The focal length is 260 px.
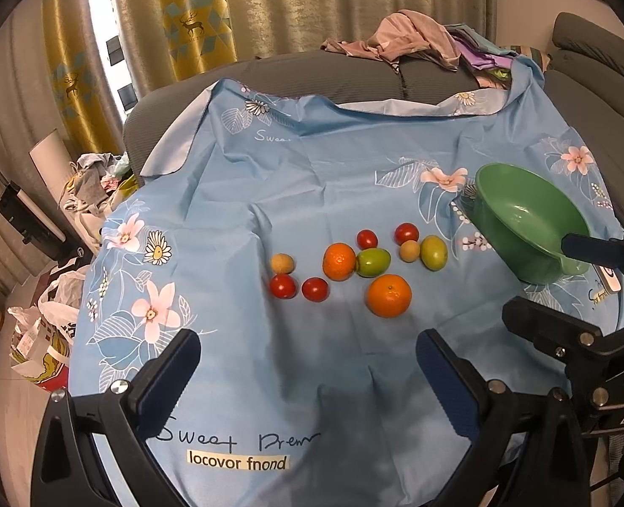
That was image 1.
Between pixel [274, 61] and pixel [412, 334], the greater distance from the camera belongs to pixel [274, 61].
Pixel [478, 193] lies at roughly 27.2cm from the camera.
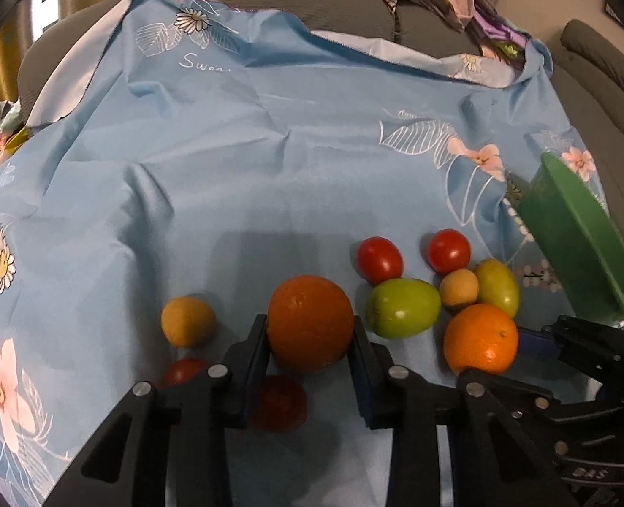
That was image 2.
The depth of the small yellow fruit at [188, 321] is 10.6cm.
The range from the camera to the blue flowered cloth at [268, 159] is 17.5cm.
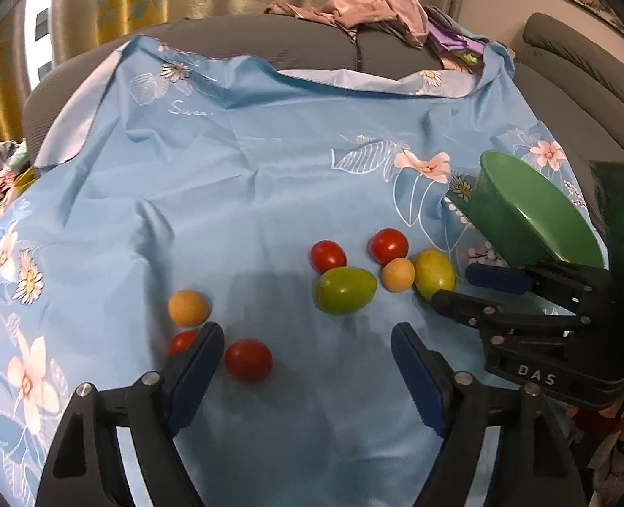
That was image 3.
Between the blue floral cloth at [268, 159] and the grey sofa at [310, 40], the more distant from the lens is the grey sofa.
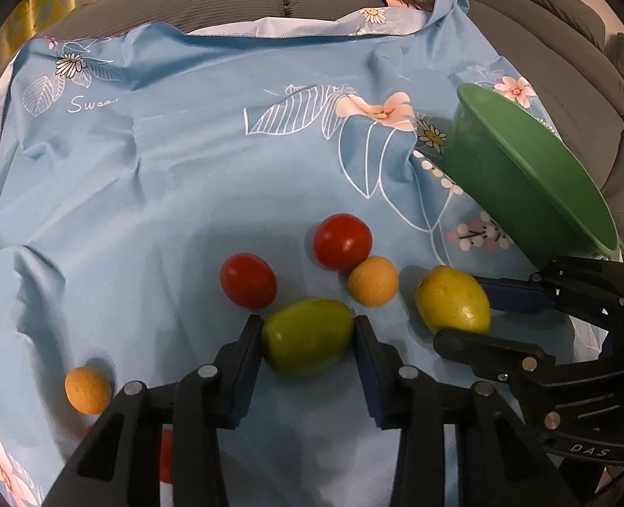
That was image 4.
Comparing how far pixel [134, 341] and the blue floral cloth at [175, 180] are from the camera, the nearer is pixel [134, 341].
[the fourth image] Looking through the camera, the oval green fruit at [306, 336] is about 9.8cm away.
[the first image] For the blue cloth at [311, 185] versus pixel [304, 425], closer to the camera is pixel [304, 425].
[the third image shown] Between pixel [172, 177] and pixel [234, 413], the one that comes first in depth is pixel [234, 413].
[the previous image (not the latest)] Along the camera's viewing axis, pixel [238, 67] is 35.2cm out.
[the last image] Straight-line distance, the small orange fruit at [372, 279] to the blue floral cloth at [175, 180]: 14.1cm.
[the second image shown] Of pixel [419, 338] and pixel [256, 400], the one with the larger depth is pixel [419, 338].
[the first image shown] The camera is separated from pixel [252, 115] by 54.2cm.
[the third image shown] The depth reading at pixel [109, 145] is 28.7cm.
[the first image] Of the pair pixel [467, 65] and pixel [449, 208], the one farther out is pixel [467, 65].
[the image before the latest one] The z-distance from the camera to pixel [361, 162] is 27.6cm.
